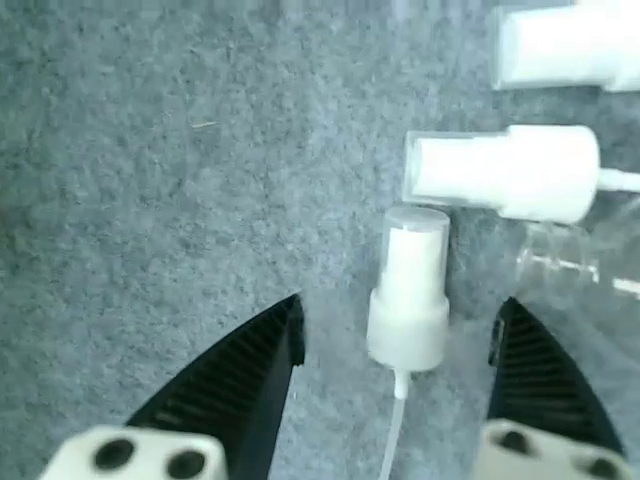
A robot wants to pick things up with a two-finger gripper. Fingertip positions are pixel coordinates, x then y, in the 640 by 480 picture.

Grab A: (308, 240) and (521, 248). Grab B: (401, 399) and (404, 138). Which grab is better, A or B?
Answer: A

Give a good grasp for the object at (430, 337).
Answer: [[337, 278], [486, 288]]

